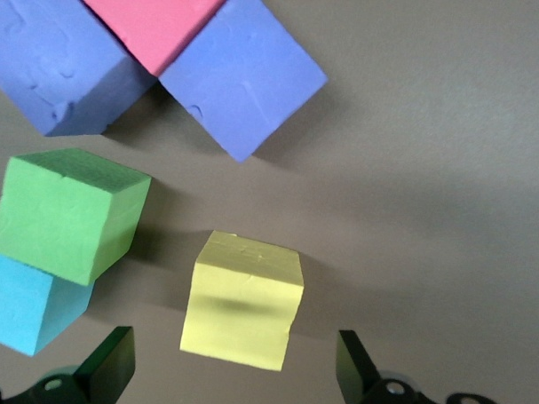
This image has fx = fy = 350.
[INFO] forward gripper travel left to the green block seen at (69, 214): 2.9 cm
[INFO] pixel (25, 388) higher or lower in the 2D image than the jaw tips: lower
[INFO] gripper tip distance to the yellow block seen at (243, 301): 3.5 cm
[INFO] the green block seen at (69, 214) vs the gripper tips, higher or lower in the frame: higher
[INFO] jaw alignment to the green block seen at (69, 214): left: 9.3 cm; up: 6.1 cm
